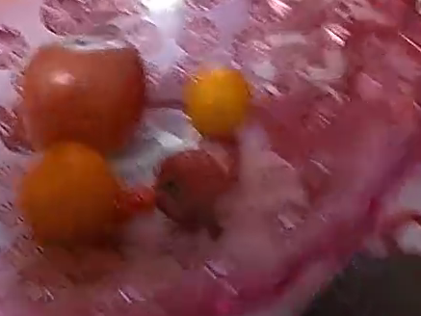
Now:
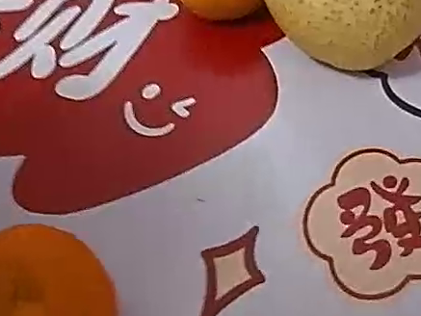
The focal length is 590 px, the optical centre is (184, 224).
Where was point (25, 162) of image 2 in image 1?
out of view
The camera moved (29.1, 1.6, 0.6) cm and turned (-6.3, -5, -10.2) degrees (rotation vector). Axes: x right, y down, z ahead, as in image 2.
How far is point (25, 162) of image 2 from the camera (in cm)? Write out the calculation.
Match in image 1: out of view, so can't triangulate
Depth by eye ≈ 21.3 cm
